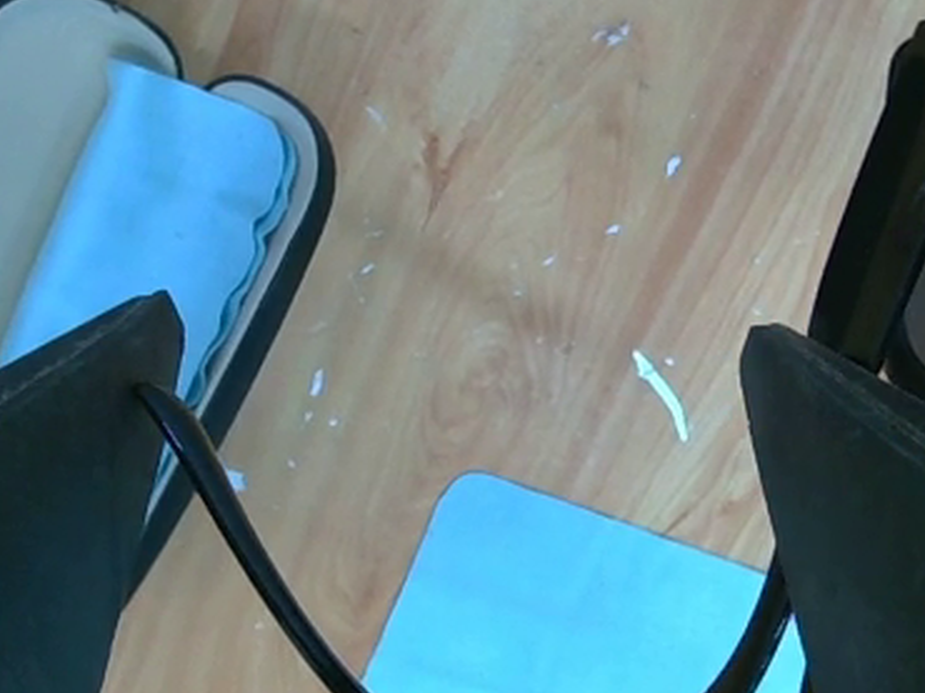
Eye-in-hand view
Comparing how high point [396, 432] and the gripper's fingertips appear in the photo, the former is lower.
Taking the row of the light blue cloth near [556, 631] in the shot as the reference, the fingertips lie above it.
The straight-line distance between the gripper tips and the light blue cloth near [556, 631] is 0.205 m.
